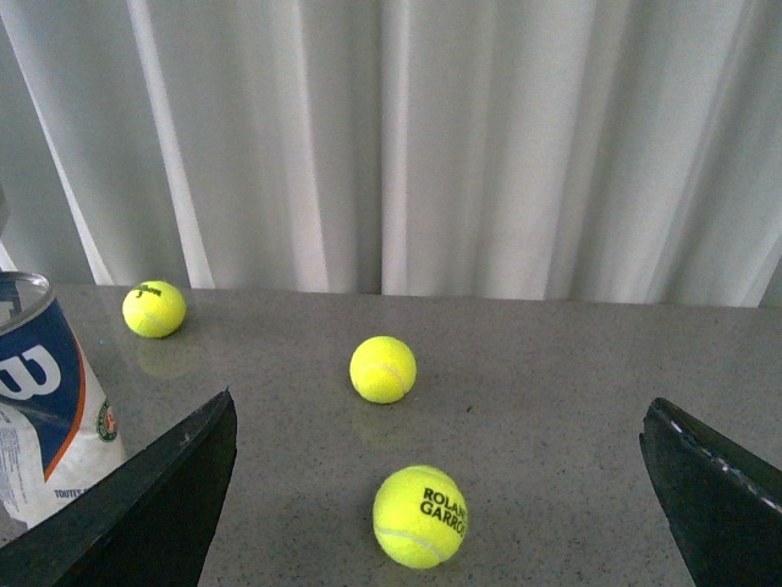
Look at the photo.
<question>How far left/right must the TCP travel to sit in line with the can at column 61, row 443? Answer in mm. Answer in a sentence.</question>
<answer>The sideways correction needed to align the end effector with the can at column 61, row 443 is 200mm to the left.</answer>
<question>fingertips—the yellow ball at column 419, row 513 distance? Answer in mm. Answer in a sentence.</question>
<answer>Distance from the claw tips to the yellow ball at column 419, row 513 is estimated at 255mm.</answer>
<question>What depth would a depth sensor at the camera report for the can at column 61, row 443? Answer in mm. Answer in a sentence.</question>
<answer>The distance from the camera to the can at column 61, row 443 is 279mm.</answer>
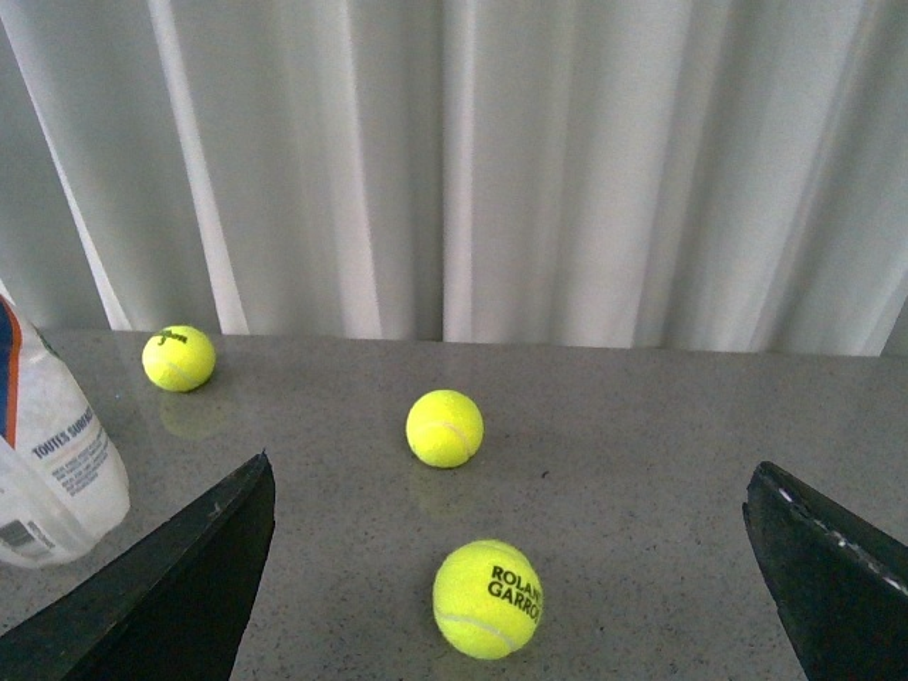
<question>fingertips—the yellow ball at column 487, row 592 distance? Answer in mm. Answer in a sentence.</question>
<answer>Distance from the claw tips to the yellow ball at column 487, row 592 is estimated at 255mm.</answer>
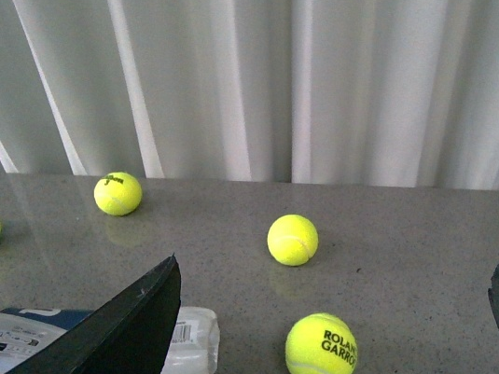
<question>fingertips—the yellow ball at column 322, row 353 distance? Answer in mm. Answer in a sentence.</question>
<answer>Distance from the claw tips to the yellow ball at column 322, row 353 is estimated at 257mm.</answer>
